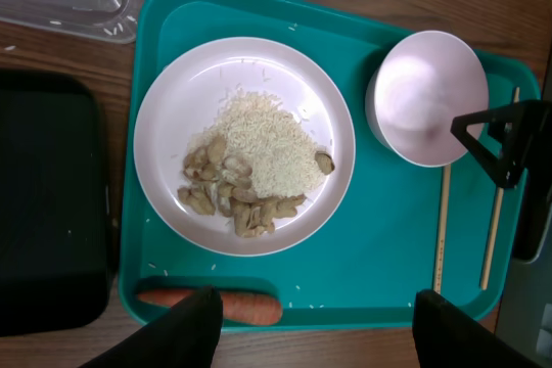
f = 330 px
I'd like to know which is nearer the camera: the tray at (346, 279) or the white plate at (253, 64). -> the white plate
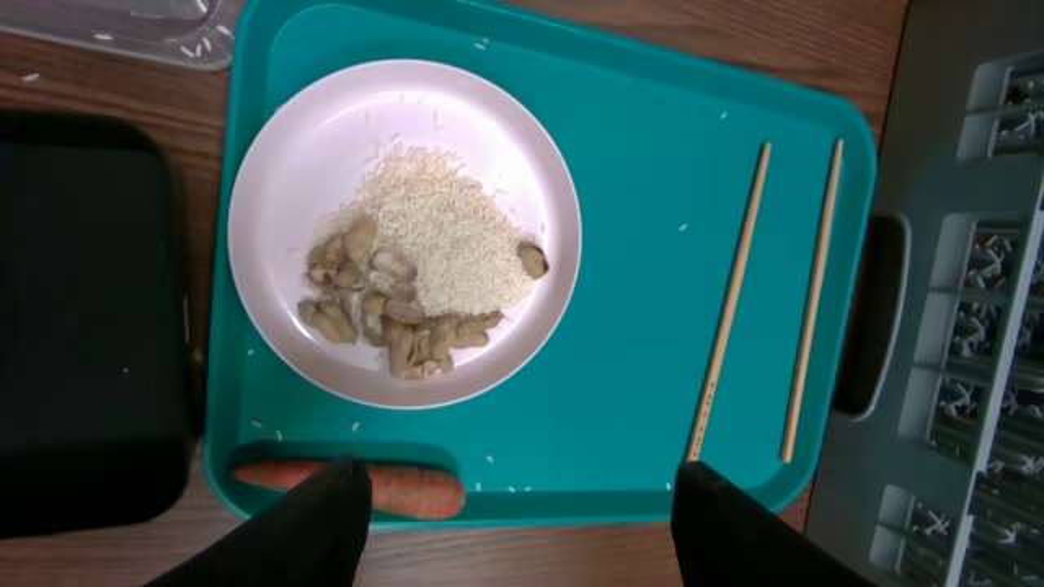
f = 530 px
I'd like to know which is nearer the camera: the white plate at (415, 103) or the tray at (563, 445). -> the white plate
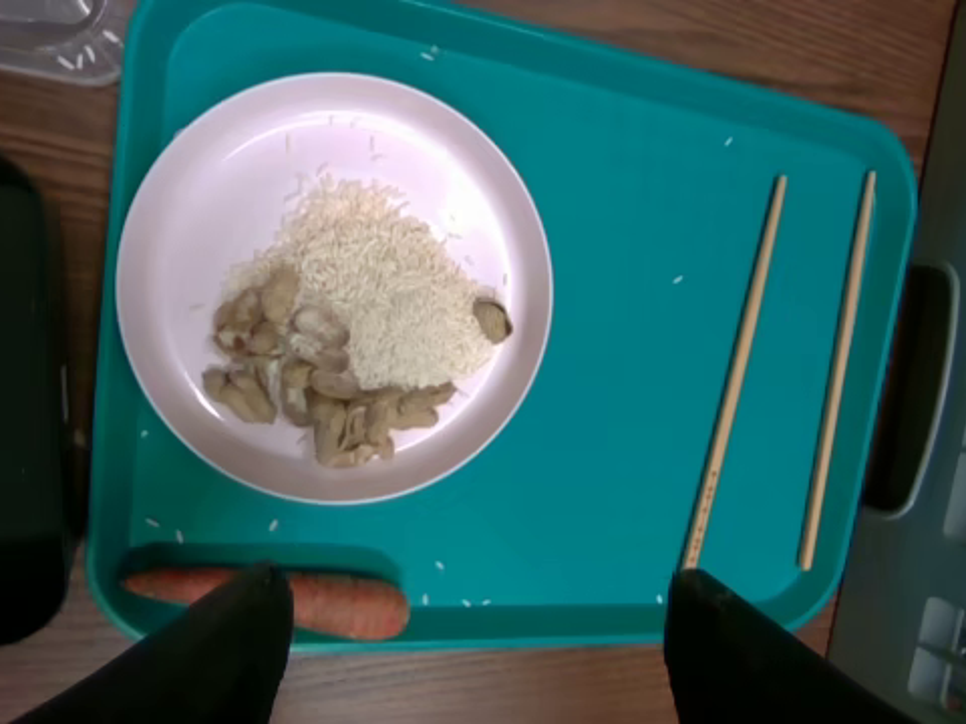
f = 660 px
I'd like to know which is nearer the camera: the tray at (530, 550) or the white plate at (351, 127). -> the white plate
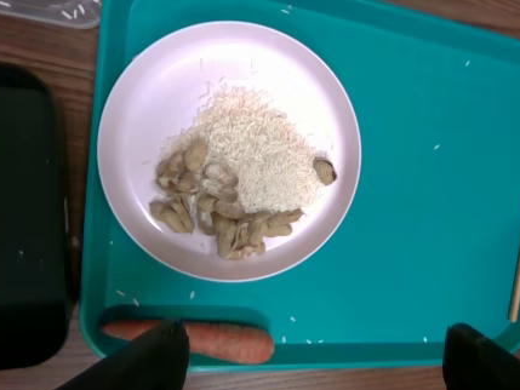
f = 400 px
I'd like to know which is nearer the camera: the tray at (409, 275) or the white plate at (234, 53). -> the white plate
